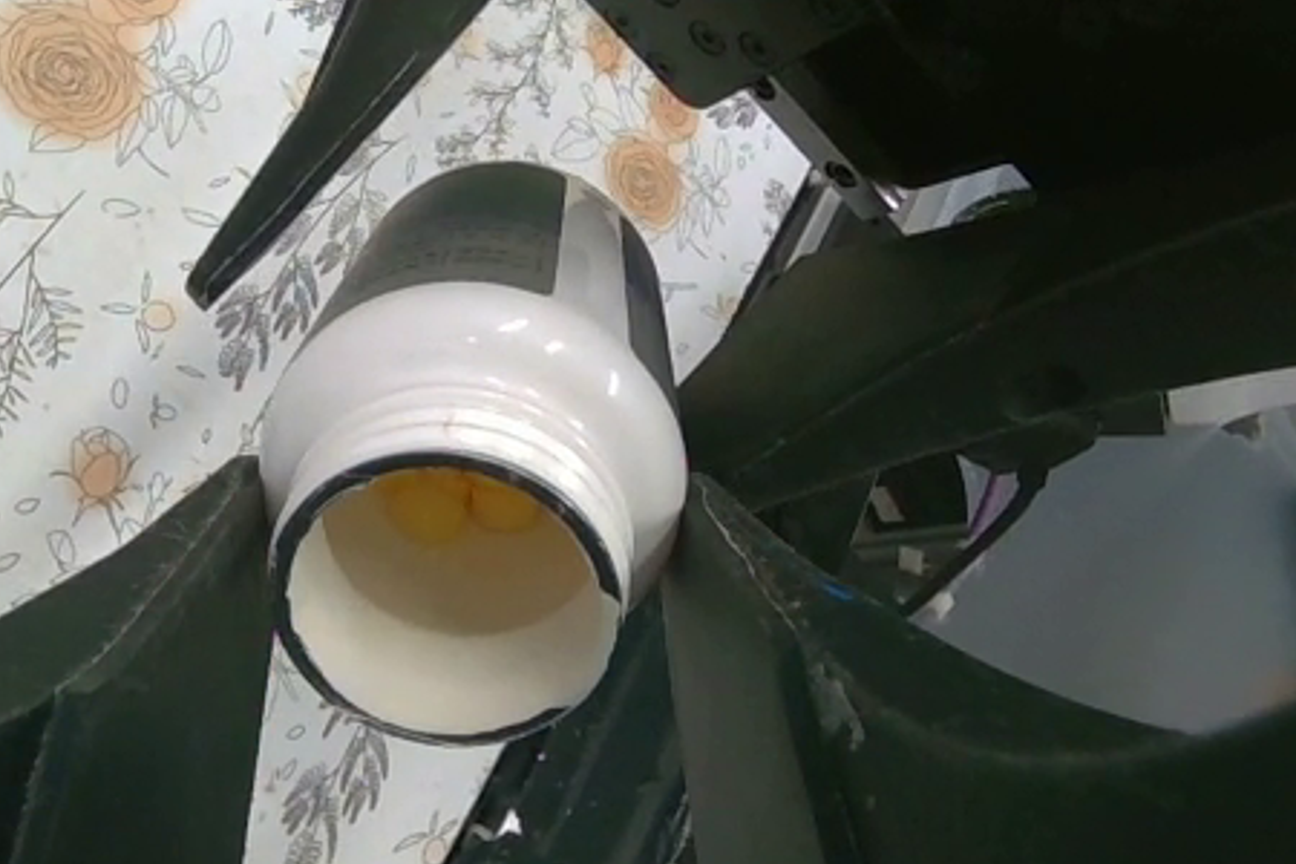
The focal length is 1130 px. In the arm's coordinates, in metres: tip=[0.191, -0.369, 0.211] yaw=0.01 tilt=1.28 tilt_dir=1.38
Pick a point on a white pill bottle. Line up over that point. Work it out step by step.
White pill bottle: at (470, 462)
Spot straight below the gripper: (473, 495)
Error right in the picture: about -0.024 m
Error up in the picture: about -0.007 m, after correcting for the viewing angle (in raw pixels, the point is above the landing spot)
Picture right, in the arm's axes = (cos(yaw), sin(yaw)) = (cos(0.01), sin(0.01)) = (1.000, 0.010)
Picture up, in the arm's axes = (-sin(yaw), cos(yaw)) = (-0.010, 1.000)
Move = error right * picture right + error up * picture up = -0.024 * (1.000, 0.010) + (-0.007) * (-0.010, 1.000) = (-0.024, -0.007) m
Target = tip + move = (0.191, -0.369) + (-0.024, -0.007) = (0.167, -0.376) m
Length of the move = sqrt((-0.024)^2 + (-0.007)^2) = 0.025 m
Lined up before the move (within 0.02 m)? 0.025 >= 0.02, so no
